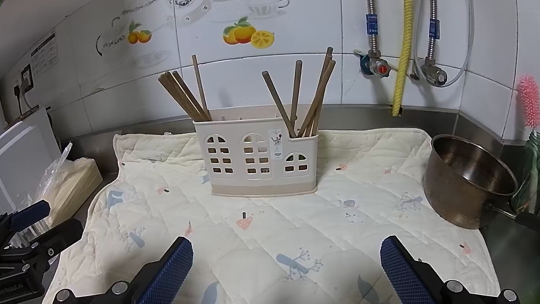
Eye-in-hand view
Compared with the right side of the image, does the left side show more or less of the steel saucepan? less
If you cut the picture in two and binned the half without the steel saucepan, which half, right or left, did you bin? left
